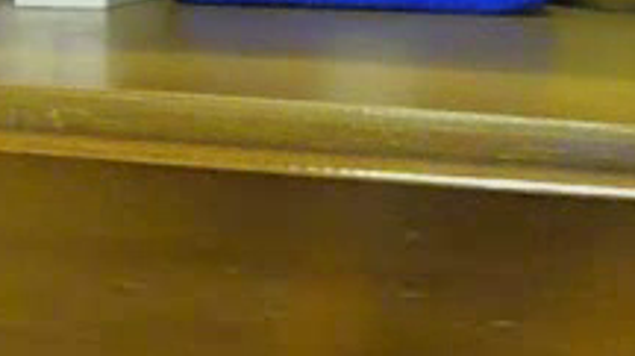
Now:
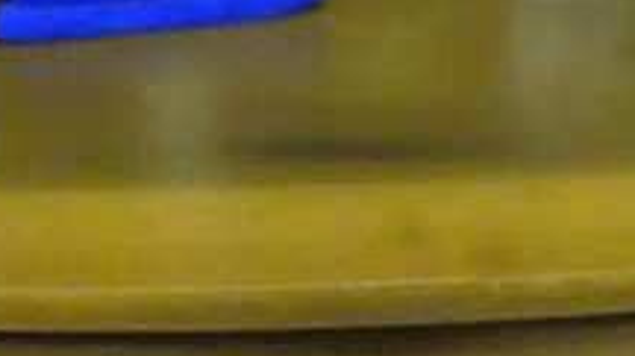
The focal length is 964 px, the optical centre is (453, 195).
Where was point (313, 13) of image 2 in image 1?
[539, 15]
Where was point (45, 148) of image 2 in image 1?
[210, 44]
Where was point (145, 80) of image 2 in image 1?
[343, 26]
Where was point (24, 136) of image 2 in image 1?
[188, 39]
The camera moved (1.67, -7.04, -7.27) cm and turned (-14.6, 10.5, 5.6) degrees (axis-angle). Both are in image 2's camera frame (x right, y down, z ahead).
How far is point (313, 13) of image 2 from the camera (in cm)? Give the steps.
Same point in image 1: (539, 15)
Lens distortion: too large to triangulate
Depth by eye ~ 37.5 cm
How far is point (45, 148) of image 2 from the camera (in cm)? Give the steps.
Same point in image 1: (210, 44)
Lens distortion: too large to triangulate
Depth by eye ~ 26.2 cm
